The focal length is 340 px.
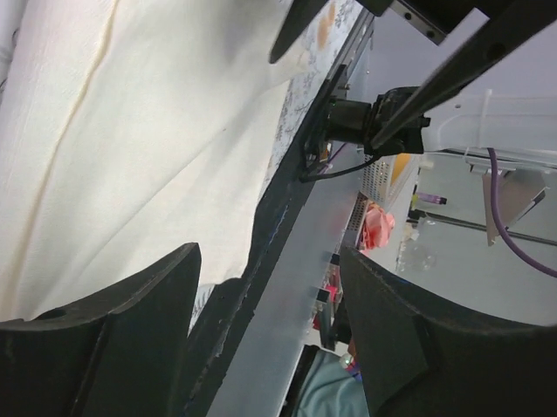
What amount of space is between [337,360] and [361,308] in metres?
1.06

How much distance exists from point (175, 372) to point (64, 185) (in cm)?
9.3

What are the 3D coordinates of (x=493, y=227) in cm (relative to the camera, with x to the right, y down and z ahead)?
(54.1, 4.7, 86.3)

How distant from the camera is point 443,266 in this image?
2725mm

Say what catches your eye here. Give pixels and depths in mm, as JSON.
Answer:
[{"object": "napkin", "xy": [130, 147], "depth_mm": 180}]

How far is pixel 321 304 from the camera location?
0.85 m

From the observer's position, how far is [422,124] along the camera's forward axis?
0.43 m

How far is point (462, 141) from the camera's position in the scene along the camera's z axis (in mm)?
426

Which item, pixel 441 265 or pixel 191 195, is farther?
pixel 441 265

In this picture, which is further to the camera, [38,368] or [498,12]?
[498,12]

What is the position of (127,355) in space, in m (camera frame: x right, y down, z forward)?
(-0.034, 0.033, 0.076)

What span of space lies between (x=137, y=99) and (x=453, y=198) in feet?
10.58

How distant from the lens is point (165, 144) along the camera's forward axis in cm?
20.5

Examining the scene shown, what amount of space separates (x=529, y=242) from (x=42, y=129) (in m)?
3.29

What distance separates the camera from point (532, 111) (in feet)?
1.24

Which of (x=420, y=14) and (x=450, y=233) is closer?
(x=420, y=14)

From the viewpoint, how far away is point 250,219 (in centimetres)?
33.8

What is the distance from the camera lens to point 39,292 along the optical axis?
15.6cm
